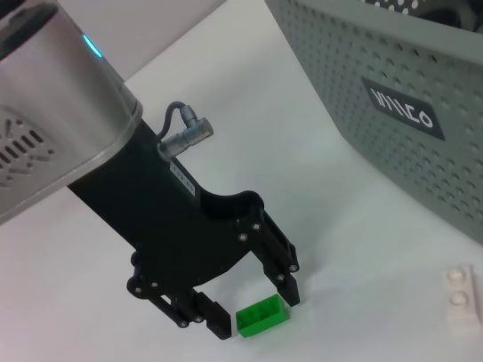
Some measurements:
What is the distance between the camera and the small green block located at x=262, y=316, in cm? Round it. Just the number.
35
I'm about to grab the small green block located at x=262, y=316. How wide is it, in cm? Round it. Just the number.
2
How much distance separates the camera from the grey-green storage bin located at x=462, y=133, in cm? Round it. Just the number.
23
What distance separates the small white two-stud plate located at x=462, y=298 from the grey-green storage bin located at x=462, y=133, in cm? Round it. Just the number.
10
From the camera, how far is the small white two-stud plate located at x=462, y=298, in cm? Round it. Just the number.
29
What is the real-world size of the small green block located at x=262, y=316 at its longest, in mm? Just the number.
36
